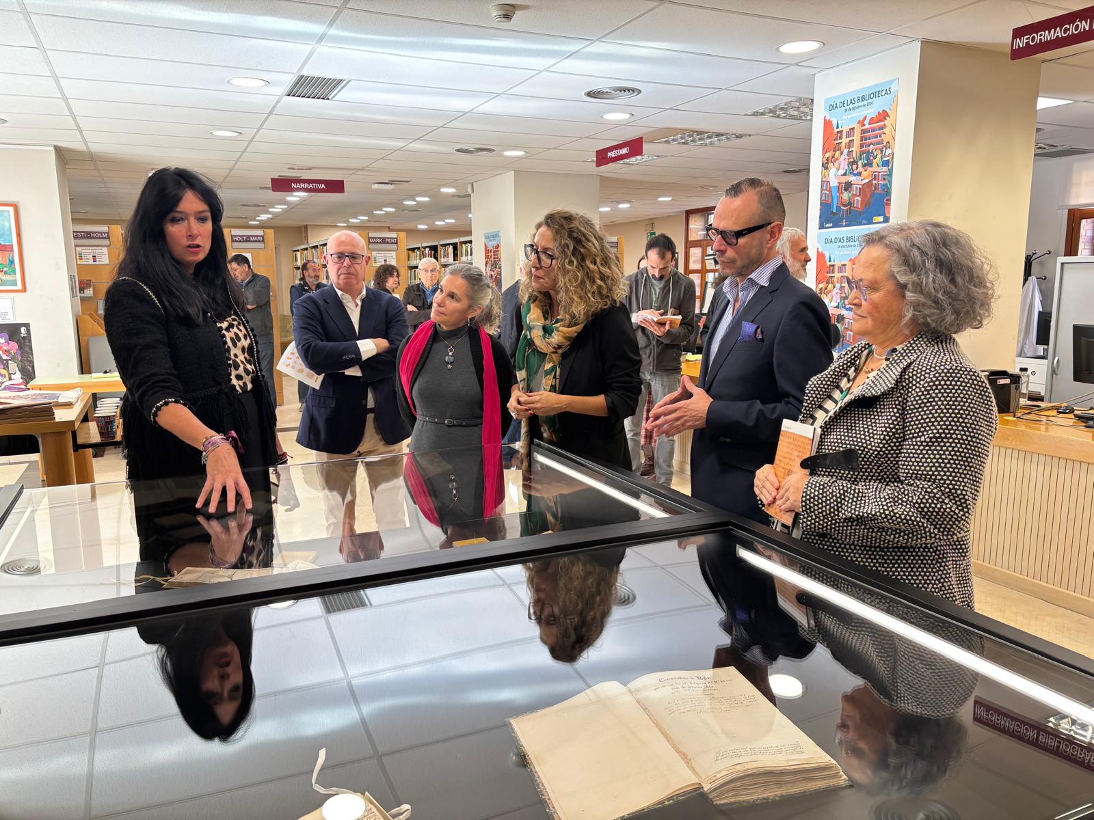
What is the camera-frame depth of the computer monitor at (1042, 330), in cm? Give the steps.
Edges: (1044, 309), (1041, 346)
Physical span parallel to the image plane ≈ 40.2 cm
Span in the image = sqrt((1044 - 1041)^2 + (346 - 309)^2) = 37 px
Focal length ≈ 770 px
Depth = focal length * physical span / span in the image = 770 * 40.2 / 37 = 836.6 cm
